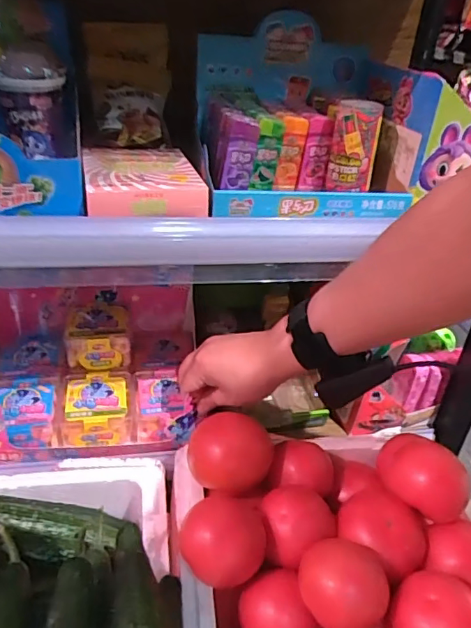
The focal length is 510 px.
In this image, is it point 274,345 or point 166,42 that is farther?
point 166,42

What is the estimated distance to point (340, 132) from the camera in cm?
46.8

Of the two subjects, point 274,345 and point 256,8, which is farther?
point 256,8

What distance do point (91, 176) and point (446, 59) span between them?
8.602ft

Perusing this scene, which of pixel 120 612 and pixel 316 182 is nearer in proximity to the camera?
pixel 120 612

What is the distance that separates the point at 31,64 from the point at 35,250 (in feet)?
0.577

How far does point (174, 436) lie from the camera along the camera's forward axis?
554 millimetres

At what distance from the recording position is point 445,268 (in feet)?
1.103

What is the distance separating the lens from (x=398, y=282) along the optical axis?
0.363 metres

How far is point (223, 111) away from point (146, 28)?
0.233 meters

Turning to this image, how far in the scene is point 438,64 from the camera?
2.455 metres

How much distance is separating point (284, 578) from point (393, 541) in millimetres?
93

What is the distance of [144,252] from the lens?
0.429 meters

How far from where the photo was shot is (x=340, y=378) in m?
0.451

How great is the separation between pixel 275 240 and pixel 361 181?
4.46 inches

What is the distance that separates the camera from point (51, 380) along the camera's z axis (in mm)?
604

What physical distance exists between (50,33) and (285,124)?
0.951 feet

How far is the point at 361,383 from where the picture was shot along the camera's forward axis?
0.449 m

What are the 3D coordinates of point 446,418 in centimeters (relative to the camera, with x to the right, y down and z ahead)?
(26.9, 13.3, 64.5)

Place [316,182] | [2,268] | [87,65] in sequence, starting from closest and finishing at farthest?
1. [2,268]
2. [316,182]
3. [87,65]

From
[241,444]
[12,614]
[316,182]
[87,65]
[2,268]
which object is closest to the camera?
[12,614]

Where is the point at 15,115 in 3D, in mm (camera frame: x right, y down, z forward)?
(-200, -180, 460)

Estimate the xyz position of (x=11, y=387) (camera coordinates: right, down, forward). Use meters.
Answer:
(-0.258, 0.085, 0.583)
